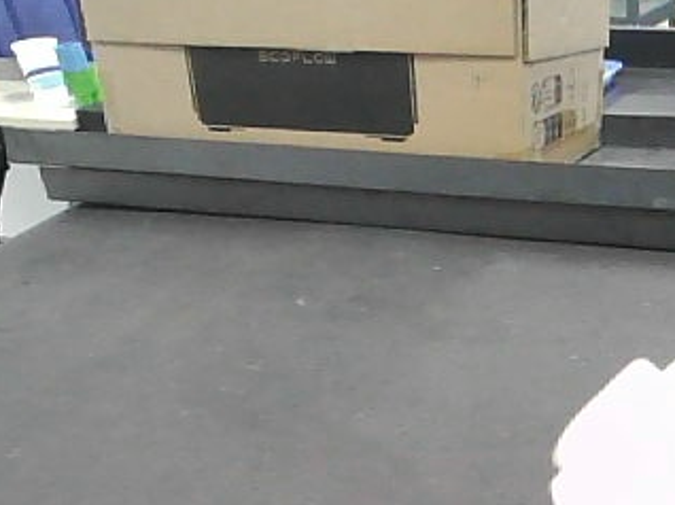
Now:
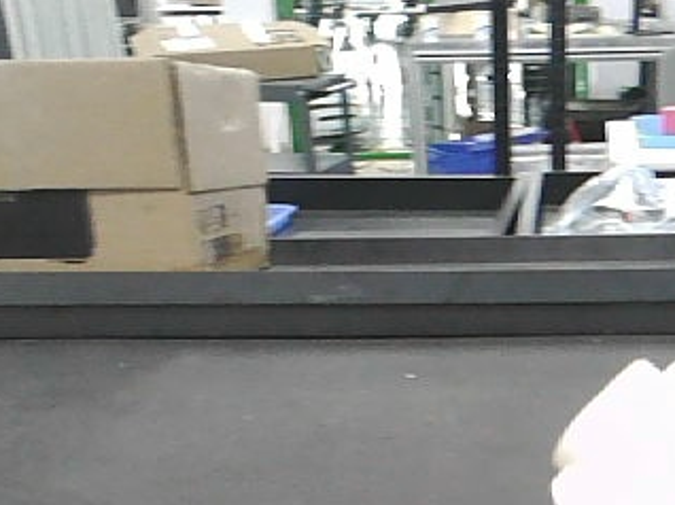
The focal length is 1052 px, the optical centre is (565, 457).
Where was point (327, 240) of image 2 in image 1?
[669, 119]
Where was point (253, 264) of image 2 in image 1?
[583, 145]
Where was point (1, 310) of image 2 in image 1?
[314, 190]
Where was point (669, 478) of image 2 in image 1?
moved
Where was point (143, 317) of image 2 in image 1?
[461, 209]
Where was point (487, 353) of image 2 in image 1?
out of view
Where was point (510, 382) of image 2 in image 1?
out of view
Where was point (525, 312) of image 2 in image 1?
out of view
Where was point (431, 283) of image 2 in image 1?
out of view
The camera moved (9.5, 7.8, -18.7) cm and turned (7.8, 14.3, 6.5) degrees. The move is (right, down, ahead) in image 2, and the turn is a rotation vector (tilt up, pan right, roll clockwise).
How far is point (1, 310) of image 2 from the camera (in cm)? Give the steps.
In image 1: (314, 190)
Lens distortion: small
With the camera's turn undone = (314, 190) rotated by (-7.8, -14.3, -6.5) degrees = (-1, 367)
Parallax in y = 367 - 310 = 57 px
Pixels from centre = 367 - 457 = -90 px
Depth = (focal length × move down - pixels from centre × move ahead) / parallax = (1052 × 7.8 - (-90) × (-18.7)) / 57 = (8205.6 - 1683) / 57 = 6522.6 / 57 = 114.4 cm
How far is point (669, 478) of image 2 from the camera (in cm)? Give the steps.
In image 1: it moved, so can't triangulate
Depth ≈ 14.3 cm
